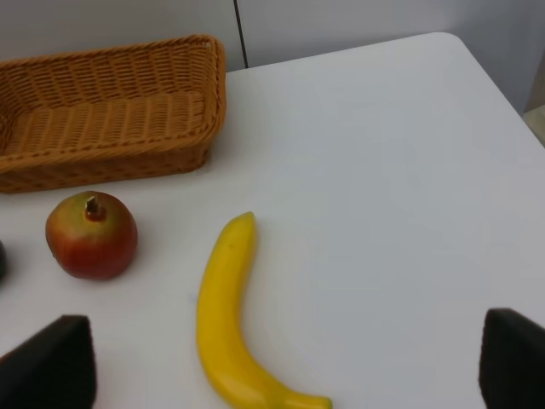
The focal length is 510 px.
Under 17 centimetres from the camera, point (202,360)? (yes/no) Answer: No
Depth estimate for point (80,35), please. Reply in plain English. Answer: Around 62.0 centimetres.
nearer the camera? point (300,394) or point (382,252)
Reply in plain English. Answer: point (300,394)
